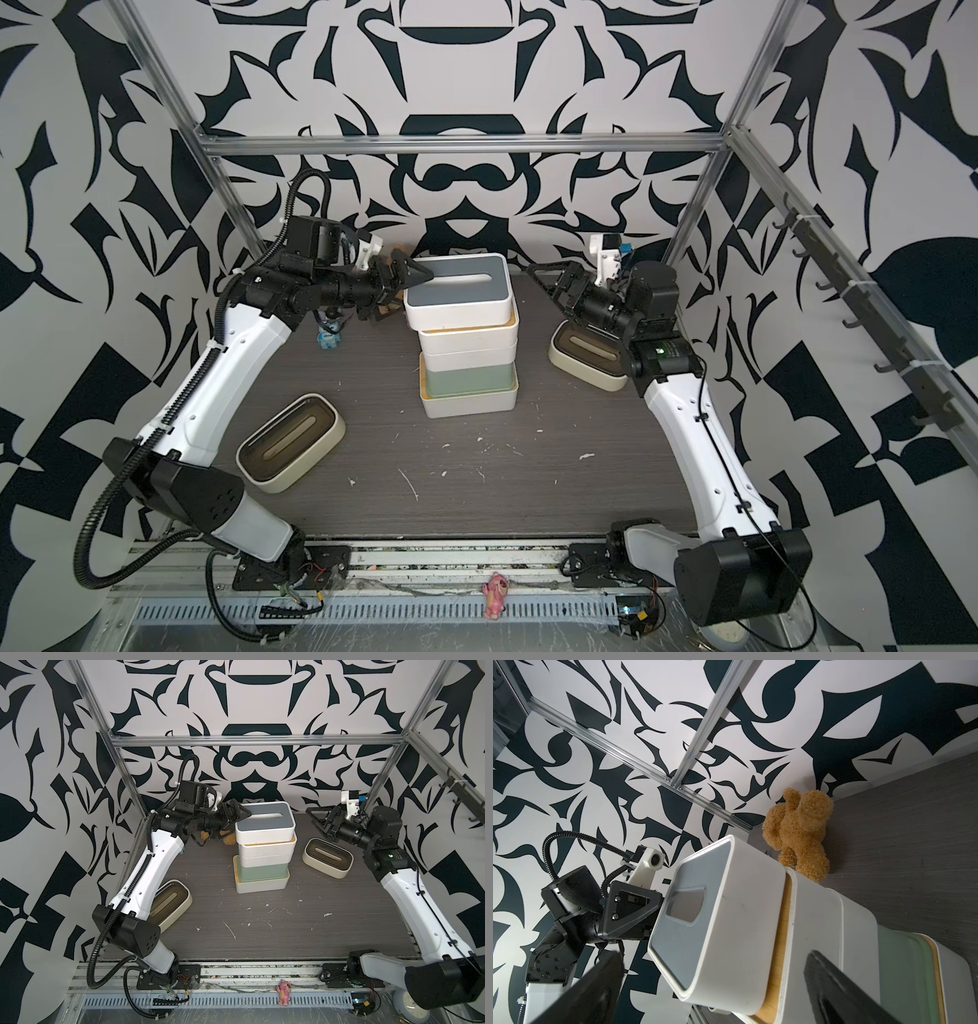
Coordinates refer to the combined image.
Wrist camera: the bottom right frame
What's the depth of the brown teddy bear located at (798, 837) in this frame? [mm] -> Close to 563 millimetres.
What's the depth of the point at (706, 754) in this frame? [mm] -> Close to 653 millimetres.
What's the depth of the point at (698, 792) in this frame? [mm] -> Close to 885 millimetres.
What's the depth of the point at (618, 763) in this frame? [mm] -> Close to 767 millimetres.
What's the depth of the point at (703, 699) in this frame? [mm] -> Close to 482 millimetres.
